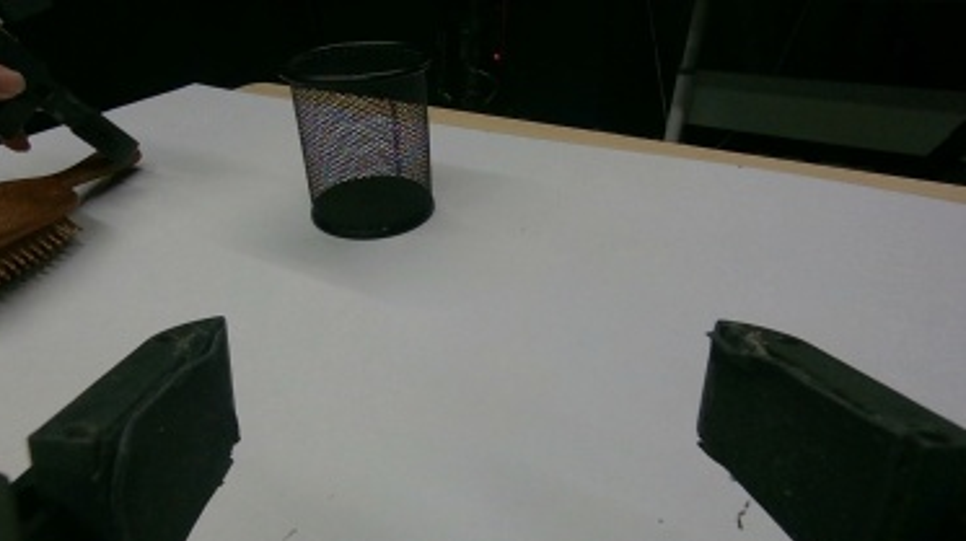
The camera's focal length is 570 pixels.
**Measure longest side of the cup. Measure in meters.**
0.122

**need width of the cup
Measure in meters.**
0.075

**How far does the camera sit from the cup (meters)?**
0.293

